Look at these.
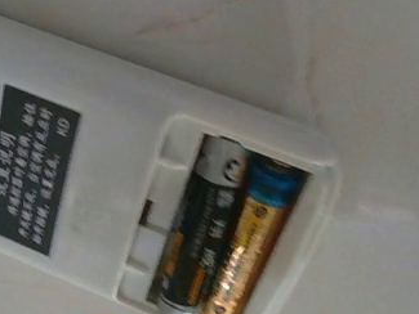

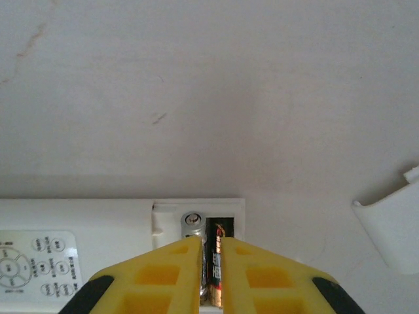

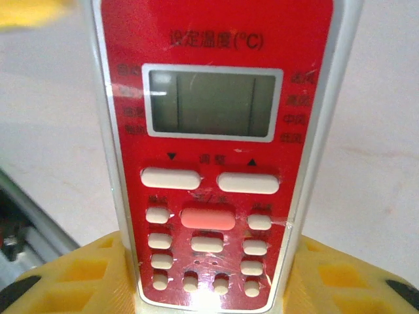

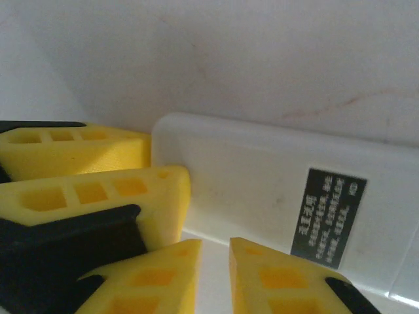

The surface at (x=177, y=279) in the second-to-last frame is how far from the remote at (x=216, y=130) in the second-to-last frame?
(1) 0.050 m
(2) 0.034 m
1
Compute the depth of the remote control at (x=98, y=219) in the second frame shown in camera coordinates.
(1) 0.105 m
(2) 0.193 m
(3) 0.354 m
1
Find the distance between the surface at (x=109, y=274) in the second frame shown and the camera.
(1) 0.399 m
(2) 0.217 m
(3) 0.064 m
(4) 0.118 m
3
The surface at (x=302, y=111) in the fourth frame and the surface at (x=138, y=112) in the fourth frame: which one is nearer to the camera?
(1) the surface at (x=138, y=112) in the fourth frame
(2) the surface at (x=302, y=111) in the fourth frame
2
